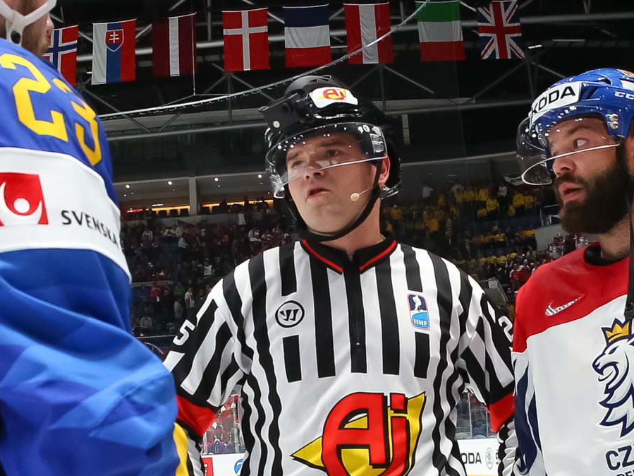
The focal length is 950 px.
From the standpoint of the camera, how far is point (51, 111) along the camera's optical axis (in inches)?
41.0

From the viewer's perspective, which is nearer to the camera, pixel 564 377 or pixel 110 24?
pixel 564 377

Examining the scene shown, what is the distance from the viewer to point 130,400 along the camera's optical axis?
91cm

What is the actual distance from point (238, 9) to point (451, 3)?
11.6ft

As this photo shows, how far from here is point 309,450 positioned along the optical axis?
79.1 inches

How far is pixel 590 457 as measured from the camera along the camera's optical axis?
5.91ft

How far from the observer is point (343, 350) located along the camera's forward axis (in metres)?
2.09

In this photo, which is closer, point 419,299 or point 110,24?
point 419,299

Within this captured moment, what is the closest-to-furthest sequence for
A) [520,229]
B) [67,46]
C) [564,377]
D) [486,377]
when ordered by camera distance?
[564,377], [486,377], [67,46], [520,229]

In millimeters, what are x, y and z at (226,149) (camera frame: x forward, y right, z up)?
(18015, -1725, 1666)

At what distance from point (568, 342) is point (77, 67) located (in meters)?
16.6

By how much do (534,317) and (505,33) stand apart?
12640mm

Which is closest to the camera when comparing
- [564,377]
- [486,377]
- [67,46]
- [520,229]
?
[564,377]

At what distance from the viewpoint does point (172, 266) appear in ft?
58.0

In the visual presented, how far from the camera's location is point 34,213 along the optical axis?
96cm

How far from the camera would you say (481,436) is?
8959mm

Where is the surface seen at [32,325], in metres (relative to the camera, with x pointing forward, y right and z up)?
(0.92, -0.28, -0.09)

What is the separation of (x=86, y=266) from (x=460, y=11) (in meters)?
14.3

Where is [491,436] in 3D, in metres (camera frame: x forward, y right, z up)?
(8.92, 1.66, -1.88)

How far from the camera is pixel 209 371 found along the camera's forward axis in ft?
7.21

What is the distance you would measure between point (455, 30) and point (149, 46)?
6.10 metres

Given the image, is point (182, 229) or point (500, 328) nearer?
point (500, 328)

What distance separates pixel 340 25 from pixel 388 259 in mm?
15258
